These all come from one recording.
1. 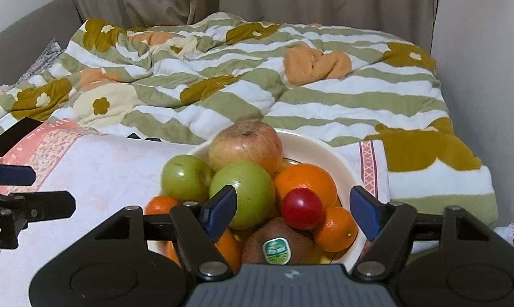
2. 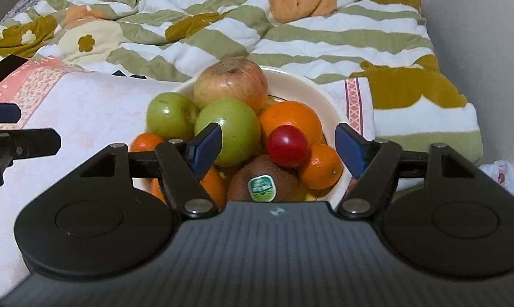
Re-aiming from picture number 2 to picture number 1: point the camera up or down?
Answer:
up
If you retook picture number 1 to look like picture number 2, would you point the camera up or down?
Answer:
down
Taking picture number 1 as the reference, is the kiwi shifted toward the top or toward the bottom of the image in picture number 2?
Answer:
toward the top
